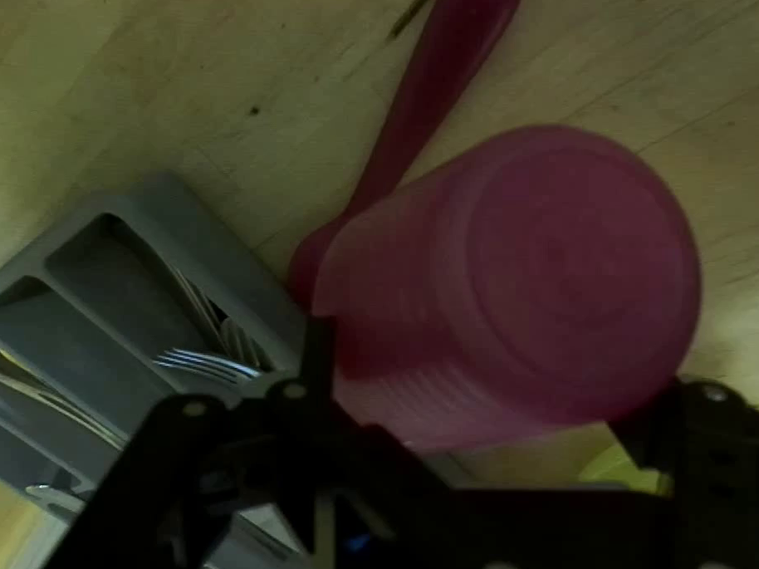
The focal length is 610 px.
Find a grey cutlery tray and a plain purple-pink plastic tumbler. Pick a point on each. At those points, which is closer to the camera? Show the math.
Grey cutlery tray: at (82, 309), depth ≈ 24.3 cm
Plain purple-pink plastic tumbler: at (506, 291), depth ≈ 11.6 cm
Depths: 11.6 < 24.3
Closer: plain purple-pink plastic tumbler
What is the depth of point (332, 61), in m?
0.200
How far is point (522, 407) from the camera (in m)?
0.116
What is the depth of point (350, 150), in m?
0.221
